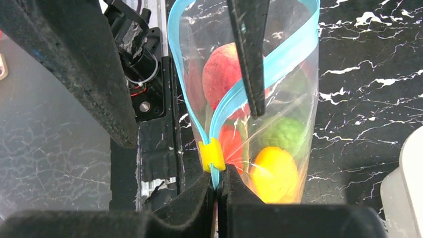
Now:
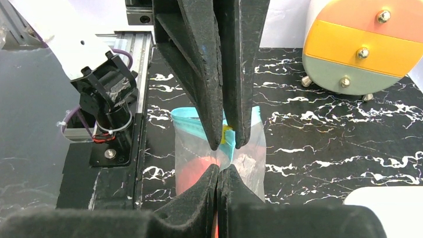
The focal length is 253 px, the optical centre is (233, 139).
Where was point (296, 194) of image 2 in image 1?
[349, 125]
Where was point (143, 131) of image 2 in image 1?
[173, 76]
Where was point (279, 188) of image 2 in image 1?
[327, 120]
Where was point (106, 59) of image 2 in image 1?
[107, 5]
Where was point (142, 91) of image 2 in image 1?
[164, 29]
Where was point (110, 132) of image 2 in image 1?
[140, 84]
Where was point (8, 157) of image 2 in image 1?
[64, 123]
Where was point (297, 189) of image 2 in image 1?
[351, 118]
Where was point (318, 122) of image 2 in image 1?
[380, 25]
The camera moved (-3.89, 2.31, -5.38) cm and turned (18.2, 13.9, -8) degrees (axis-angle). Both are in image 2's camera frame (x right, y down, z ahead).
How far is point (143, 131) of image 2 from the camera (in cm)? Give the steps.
Match in image 1: (173, 76)
Lens distortion: small
With the camera's turn undone = (173, 76) rotated by (-18.2, -13.9, 8) degrees = (110, 143)
Shift in x = 110 - 143 = -33 px
Pixels from centre = 110 - 233 = -123 px
Depth = (focal length · move right - pixels from centre · move ahead) / shift = (253 · (-3.89) - (-123) · (-5.38)) / (-33) = (-984.17 - 661.74) / (-33) = -1645.91 / (-33) = 49.9 cm
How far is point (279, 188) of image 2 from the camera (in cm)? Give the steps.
Match in image 1: (327, 120)
Lens distortion: small
With the camera's turn undone = (327, 120) rotated by (-18.2, -13.9, 8) degrees = (259, 209)
Shift in y = 209 - 188 = 21 px
Pixels from centre = 209 - 139 = 70 px
Depth = (focal length · move down - pixels from centre · move ahead) / shift = (253 · 2.31 - 70 · (-5.38)) / 21 = (584.43 - (-376.6)) / 21 = 961.03 / 21 = 45.8 cm
